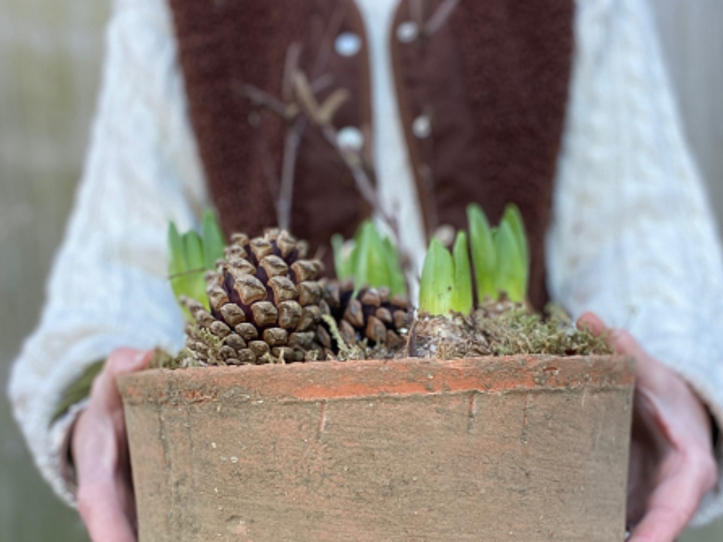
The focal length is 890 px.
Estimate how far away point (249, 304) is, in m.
0.674
